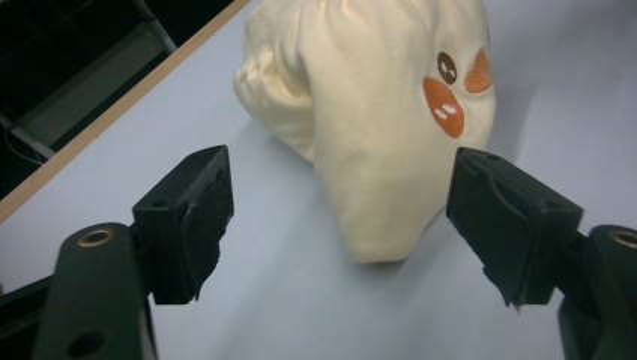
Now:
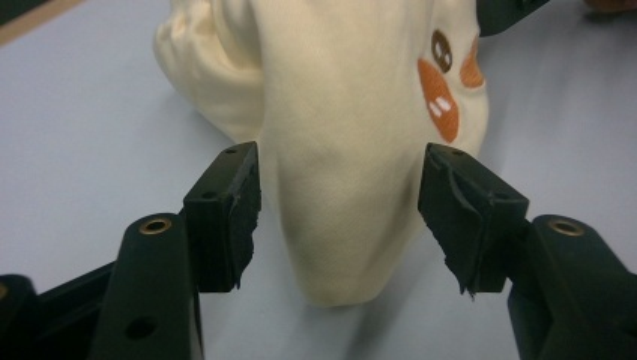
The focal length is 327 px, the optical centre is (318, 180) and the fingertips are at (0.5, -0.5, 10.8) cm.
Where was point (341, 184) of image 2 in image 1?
[370, 172]
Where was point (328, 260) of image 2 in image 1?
[364, 228]
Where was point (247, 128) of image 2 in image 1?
[304, 140]
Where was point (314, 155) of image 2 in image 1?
[350, 154]
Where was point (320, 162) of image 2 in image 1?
[354, 158]
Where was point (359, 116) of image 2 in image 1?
[379, 124]
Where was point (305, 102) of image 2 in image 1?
[341, 118]
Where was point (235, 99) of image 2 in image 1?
[294, 119]
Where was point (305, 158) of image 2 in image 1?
[344, 156]
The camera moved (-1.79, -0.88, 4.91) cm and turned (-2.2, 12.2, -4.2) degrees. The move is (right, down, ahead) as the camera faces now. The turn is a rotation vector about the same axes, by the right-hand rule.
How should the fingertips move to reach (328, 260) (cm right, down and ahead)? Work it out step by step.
In image 1: (364, 228)
Lens distortion: small
With the camera's turn undone = (364, 228) rotated by (2.2, -12.2, 4.2) degrees = (291, 216)
Shift in y = 216 − 260 = -44 px
Pixels from centre = 216 − 180 = 36 px
Depth = (focal length × move down − pixels from centre × move ahead) ÷ shift = (327 × (-0.88) − 36 × 4.91) ÷ (-44) = (-287.76 − 176.76) ÷ (-44) = -464.52 ÷ (-44) = 10.6 cm
Right of the camera = (x − centre x) × depth ÷ focal length = (328 − 318) × 10.6 ÷ 327 = 0.3 cm
Down from the camera = (y − centre y) × depth ÷ focal length = (260 − 180) × 10.6 ÷ 327 = 2.6 cm
From the fingertips = (right, down, depth) − fingertips = (0.3, 2.6, 10.6) − (0.5, -0.5, 10.8) = (-0.2, 3.1, -0.2) cm
Between the fingers? no
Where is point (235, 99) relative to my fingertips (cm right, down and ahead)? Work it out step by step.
In image 1: (294, 119)
Lens distortion: small, but the parallax is too slight for a reliable depth
Depth ≈ 14.3 cm
Right of the camera = (x − centre x) × depth ÷ focal length = (235 − 318) × 14.3 ÷ 327 = -3.6 cm
Down from the camera = (y − centre y) × depth ÷ focal length = (99 − 180) × 14.3 ÷ 327 = -3.5 cm
From the fingertips = (right, down, depth) − fingertips = (-3.6, -3.5, 14.3) − (0.5, -0.5, 10.8) = (-4.1, -3.0, 3.5) cm
Between the fingers? no
